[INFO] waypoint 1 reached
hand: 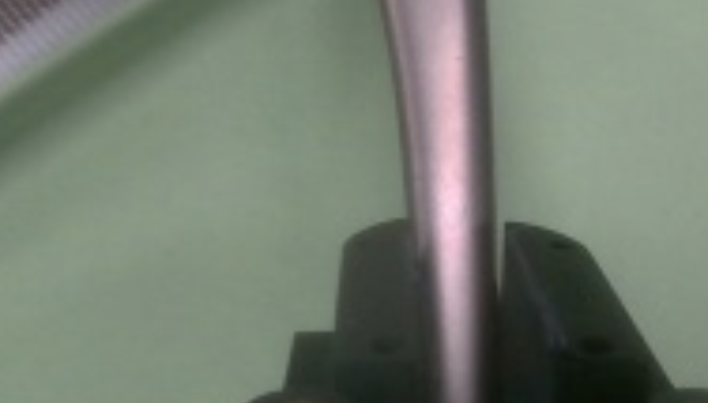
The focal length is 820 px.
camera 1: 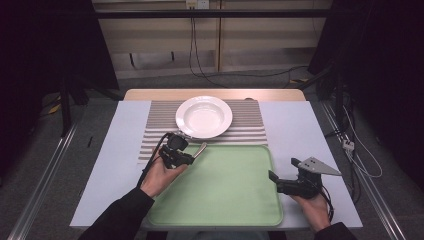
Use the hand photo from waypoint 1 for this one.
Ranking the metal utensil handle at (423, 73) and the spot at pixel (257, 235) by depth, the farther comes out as the spot at pixel (257, 235).
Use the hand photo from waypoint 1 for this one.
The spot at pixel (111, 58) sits 14.0 cm from the camera.
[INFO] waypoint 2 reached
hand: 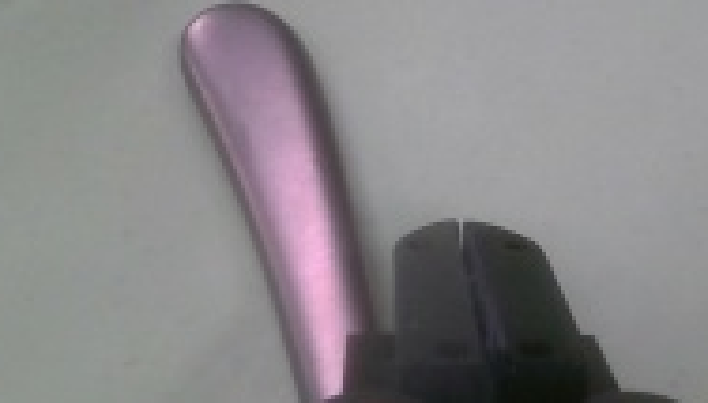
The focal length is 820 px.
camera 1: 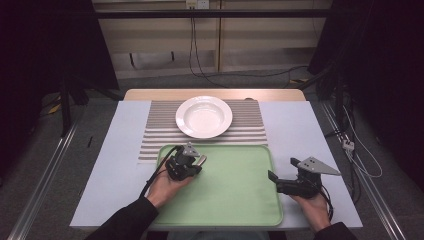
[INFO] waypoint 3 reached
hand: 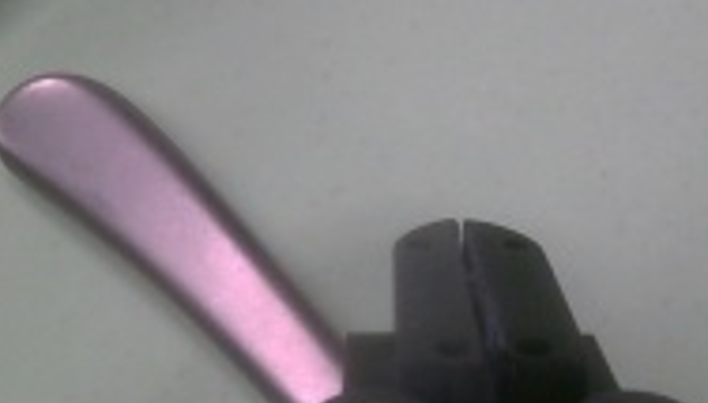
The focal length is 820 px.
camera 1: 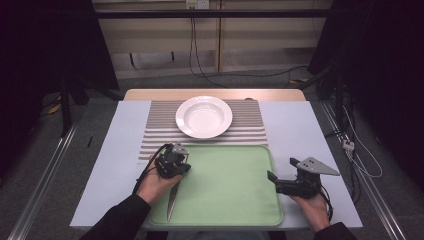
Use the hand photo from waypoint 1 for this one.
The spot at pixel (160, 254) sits 13.6 cm from the camera.
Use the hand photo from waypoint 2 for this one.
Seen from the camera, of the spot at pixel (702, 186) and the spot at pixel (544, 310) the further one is the spot at pixel (702, 186).
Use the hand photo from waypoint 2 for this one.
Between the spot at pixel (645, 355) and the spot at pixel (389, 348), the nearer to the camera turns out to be the spot at pixel (389, 348).
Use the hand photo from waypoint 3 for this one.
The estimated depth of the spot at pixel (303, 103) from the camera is 12.6 cm.
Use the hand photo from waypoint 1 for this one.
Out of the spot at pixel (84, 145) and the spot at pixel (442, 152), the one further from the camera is the spot at pixel (84, 145).
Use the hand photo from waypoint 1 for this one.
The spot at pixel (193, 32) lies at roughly 14.6 cm from the camera.
